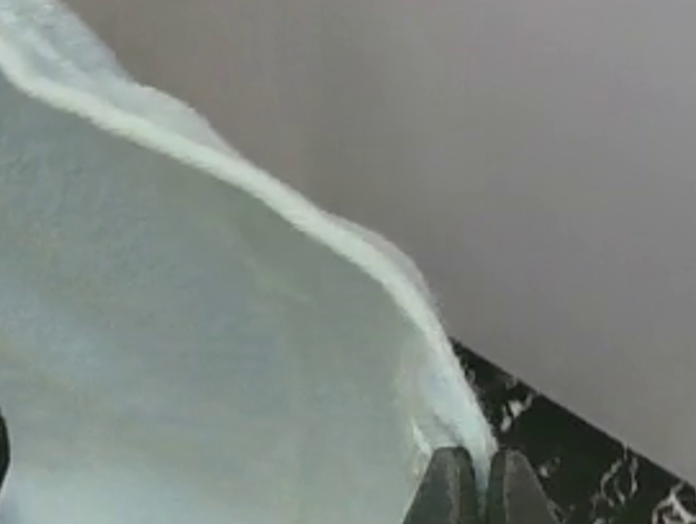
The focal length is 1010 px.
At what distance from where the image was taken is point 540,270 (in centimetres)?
63.5

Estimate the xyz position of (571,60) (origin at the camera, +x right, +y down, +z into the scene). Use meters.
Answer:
(0.118, -0.106, 0.528)

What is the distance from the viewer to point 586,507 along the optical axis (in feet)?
2.08

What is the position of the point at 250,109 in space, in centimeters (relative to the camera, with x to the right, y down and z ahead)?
(-6.7, -10.8, 74.8)

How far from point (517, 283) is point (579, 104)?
0.502ft

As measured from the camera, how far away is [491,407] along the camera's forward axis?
69.2 centimetres

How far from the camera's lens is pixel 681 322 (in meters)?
0.58

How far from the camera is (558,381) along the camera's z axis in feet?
2.25

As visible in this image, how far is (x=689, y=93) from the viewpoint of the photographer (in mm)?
489

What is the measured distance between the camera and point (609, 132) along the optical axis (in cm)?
53.7

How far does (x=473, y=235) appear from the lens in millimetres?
659

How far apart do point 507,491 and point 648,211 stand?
0.46m

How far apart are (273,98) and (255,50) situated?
0.04m

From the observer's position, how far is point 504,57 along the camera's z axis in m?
0.56

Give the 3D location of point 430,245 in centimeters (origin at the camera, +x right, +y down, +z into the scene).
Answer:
(5.7, -1.1, 69.4)
